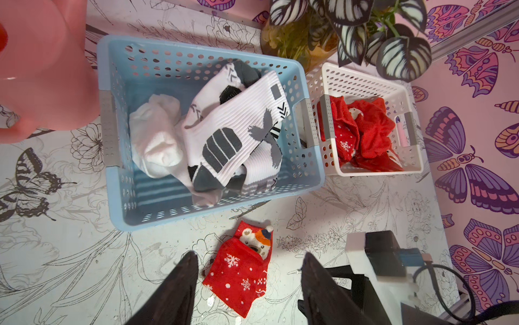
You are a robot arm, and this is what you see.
(1) Is the blue basket's width under 100 millimeters?
(1) Yes (2) No
Solution: (2)
(2) which is deeper the red snowflaked sock near x=375, y=125 or the blue basket
(1) the blue basket (2) the red snowflaked sock
Solution: (2)
